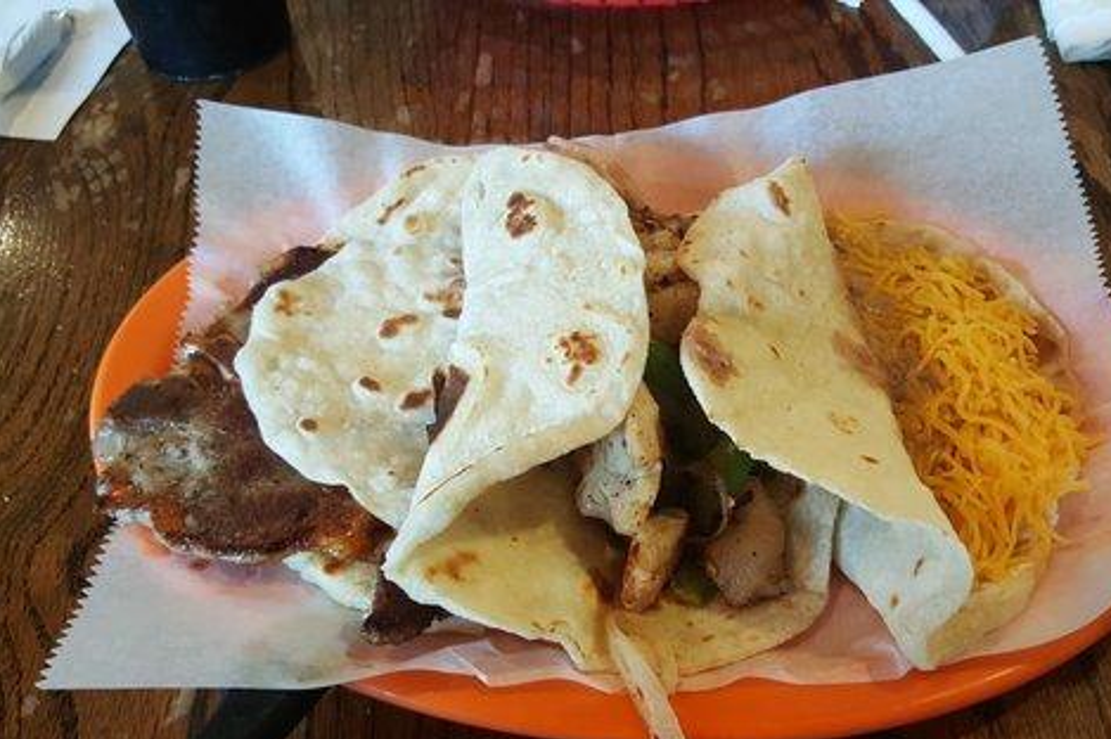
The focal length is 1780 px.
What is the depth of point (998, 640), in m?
0.416
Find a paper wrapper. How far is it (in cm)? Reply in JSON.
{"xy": [858, 164], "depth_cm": 54.1}
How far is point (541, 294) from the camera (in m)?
0.432
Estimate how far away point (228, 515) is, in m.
0.431
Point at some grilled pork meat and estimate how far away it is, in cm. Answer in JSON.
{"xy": [221, 458], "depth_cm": 44.1}
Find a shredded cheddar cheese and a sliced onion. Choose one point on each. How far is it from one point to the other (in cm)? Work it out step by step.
Shredded cheddar cheese: at (967, 394), depth ≈ 46.8 cm
Sliced onion: at (654, 707), depth ≈ 40.3 cm
Gap in the image plane ≈ 11.1 cm
Depth gap = 46.8 − 40.3 = 6.5 cm
Distance = √(gap in the image plane² + depth gap²) = √(11.1² + 6.5²) = 12.9 cm
